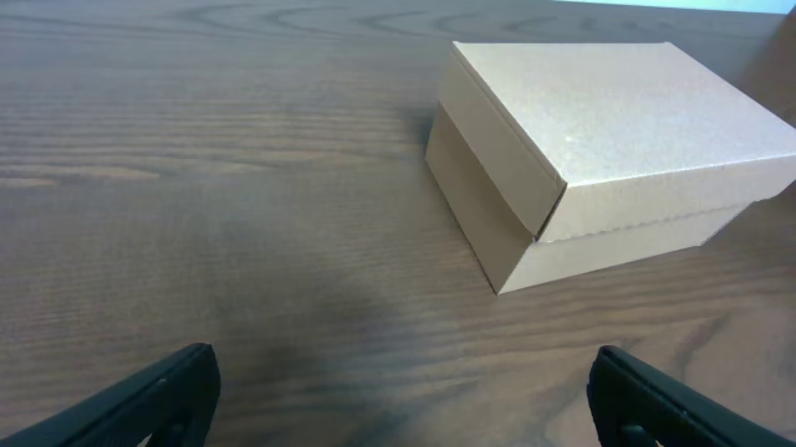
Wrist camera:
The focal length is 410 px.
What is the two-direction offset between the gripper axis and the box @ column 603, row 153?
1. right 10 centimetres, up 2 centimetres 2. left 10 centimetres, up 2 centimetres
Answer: 1
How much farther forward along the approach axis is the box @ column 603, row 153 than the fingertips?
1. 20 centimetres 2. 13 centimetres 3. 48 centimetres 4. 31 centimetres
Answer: 2
